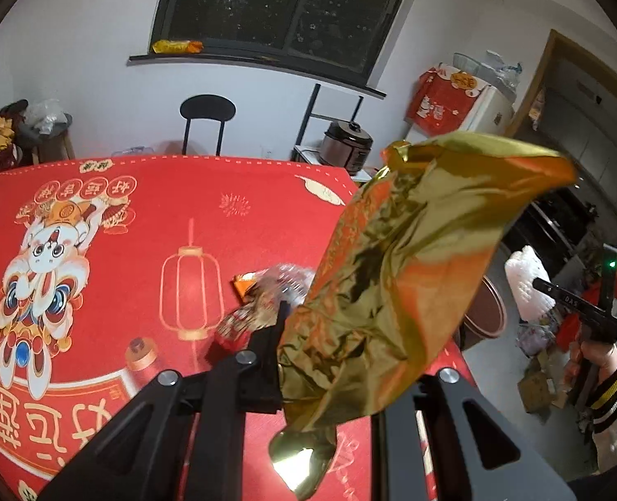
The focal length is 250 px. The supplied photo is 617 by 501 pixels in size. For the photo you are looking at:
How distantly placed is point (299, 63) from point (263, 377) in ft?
5.30

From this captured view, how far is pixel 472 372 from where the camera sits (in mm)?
1221

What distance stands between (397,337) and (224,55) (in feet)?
4.52

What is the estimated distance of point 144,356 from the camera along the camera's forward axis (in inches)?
9.48

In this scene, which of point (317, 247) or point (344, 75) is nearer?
point (317, 247)

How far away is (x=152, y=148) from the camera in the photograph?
1.11 metres

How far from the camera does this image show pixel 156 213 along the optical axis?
0.40m

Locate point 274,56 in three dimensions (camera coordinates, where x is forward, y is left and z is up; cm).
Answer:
(111.2, 19.1, 108.8)

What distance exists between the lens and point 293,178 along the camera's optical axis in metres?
0.61

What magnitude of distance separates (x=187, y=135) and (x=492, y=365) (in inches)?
89.48

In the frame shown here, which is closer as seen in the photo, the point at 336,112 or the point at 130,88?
the point at 130,88

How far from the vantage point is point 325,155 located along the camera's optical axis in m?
1.37

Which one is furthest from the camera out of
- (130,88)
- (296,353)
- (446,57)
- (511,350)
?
(511,350)

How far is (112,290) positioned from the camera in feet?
0.91

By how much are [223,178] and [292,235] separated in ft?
0.72

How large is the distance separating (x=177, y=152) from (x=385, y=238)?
148.8cm

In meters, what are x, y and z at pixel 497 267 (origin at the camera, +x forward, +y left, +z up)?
(2.262, -2.120, -0.195)

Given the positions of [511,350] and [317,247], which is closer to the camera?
[317,247]

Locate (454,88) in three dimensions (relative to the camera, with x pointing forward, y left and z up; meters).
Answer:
(1.194, -0.957, 1.052)

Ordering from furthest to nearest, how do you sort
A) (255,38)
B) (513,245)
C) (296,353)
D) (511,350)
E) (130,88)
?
(513,245)
(511,350)
(255,38)
(130,88)
(296,353)

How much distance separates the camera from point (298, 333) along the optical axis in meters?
0.07

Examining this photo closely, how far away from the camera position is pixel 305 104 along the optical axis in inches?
52.77

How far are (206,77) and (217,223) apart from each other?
3.408 ft
